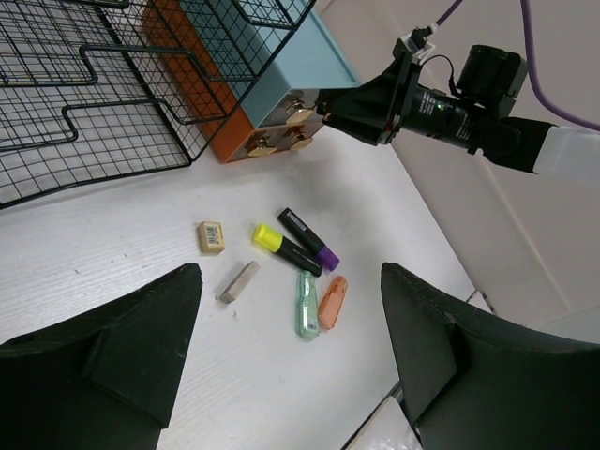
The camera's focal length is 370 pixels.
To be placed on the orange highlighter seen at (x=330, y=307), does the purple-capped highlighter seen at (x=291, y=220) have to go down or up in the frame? down
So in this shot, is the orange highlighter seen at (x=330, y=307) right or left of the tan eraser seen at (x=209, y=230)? right
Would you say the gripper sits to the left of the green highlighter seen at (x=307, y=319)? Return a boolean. True
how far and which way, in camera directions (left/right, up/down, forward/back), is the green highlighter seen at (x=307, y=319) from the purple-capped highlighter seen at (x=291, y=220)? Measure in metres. 0.021 right; 0.117 down; 0.059 back
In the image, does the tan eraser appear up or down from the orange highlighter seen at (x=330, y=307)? up
